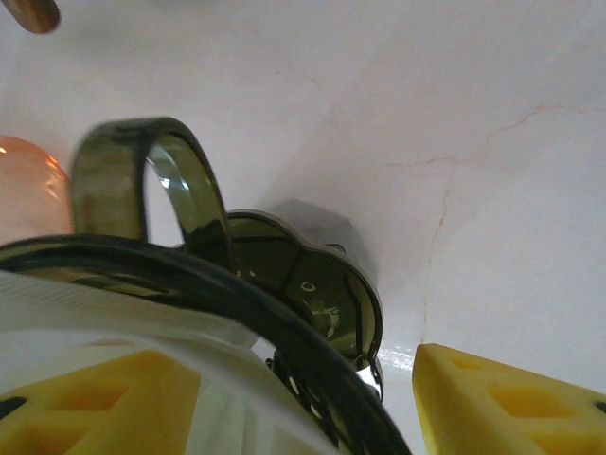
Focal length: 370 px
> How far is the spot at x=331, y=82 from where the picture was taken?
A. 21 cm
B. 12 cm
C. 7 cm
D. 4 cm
A.
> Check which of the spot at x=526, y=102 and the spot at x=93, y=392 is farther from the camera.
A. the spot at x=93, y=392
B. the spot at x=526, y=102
B.
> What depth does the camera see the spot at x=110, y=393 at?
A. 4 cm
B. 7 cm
B.
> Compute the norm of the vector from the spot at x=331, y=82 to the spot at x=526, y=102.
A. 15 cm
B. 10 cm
B.
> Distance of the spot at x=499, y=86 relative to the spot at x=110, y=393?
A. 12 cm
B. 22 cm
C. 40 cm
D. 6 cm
B.
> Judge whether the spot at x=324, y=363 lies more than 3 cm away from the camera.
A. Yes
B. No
A.
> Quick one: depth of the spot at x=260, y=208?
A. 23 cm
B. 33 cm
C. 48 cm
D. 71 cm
A.
